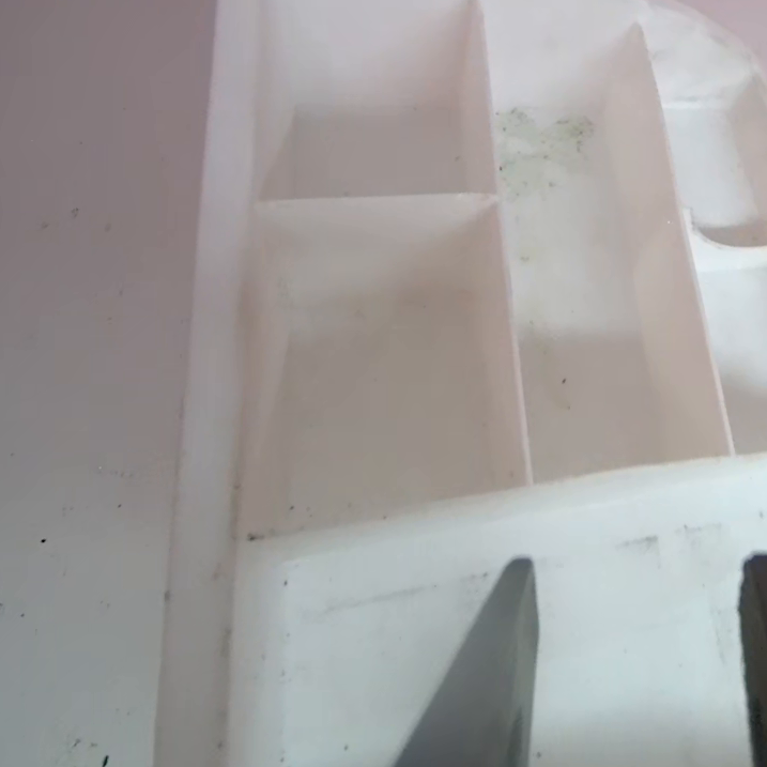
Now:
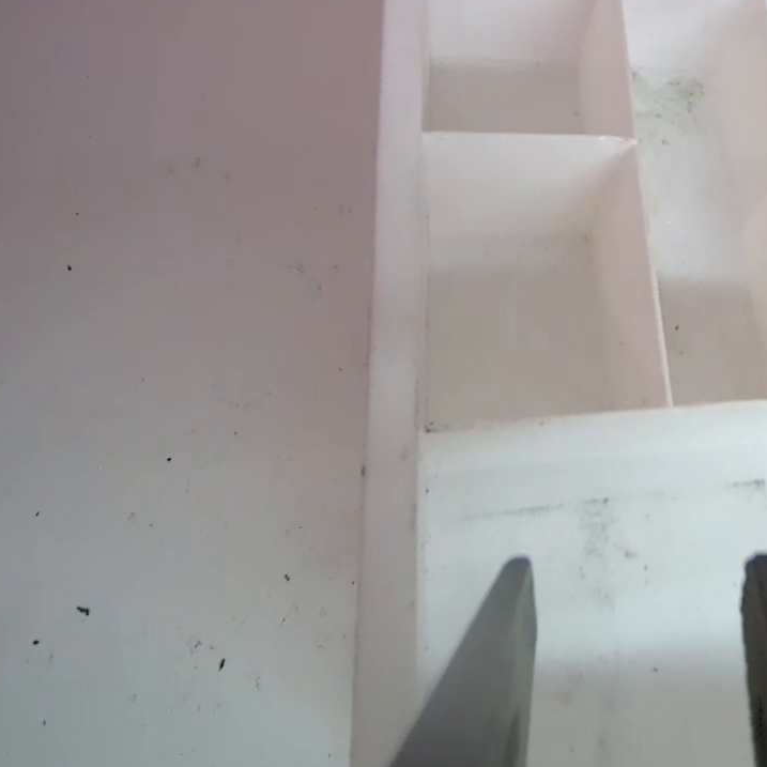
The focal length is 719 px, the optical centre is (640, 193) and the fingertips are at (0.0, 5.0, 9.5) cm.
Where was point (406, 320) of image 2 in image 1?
[223, 420]
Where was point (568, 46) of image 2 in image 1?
[444, 88]
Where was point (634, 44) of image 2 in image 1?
[505, 90]
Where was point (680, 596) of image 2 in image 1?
[567, 669]
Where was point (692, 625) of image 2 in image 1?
[578, 699]
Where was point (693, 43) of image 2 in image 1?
[577, 81]
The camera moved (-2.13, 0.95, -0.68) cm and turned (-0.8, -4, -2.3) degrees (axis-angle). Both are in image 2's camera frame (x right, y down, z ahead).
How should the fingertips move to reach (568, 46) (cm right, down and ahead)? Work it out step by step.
Match in image 1: (444, 88)
Lens distortion: small
Corrected for the turn = (444, 88) rotated by (0.8, 4, 2.3) degrees = (501, 73)
Parallax in x = 501 − 568 = -67 px
Pixels from centre = 501 − 640 = -139 px
Depth = (focal length × move right − pixels from centre × move ahead) ÷ parallax = (719 × (-2.13) − (-139) × (-0.68)) ÷ (-67) = (-1531.47 − 94.52) ÷ (-67) = -1625.99 ÷ (-67) = 24.3 cm
Right of the camera ≈ -2.4 cm
Down from the camera ≈ -4.6 cm
Offset = (right, down, depth) − fingertips = (-2.4, -4.6, 24.3) − (0.0, 5.0, 9.5) = (-2.4, -9.6, 14.8) cm
Between the fingers? no
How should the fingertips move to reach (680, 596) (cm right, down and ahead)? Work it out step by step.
Match in image 1: (567, 669)
Lens distortion: small
Corrected for the turn = (567, 669) rotated by (0.8, 4, 2.3) degrees = (599, 650)
Parallax in x = 599 − 680 = -81 px
Pixels from centre = 599 − 640 = -41 px
Depth = (focal length × move right − pixels from centre × move ahead) ÷ parallax = (719 × (-2.13) − (-41) × (-0.68)) ÷ (-81) = (-1531.47 − 27.88) ÷ (-81) = -1559.35 ÷ (-81) = 19.3 cm
Right of the camera ≈ 1.1 cm
Down from the camera ≈ 10.1 cm
Offset = (right, down, depth) − fingertips = (1.1, 10.1, 19.3) − (0.0, 5.0, 9.5) = (1.1, 5.1, 9.8) cm
Between the fingers? no
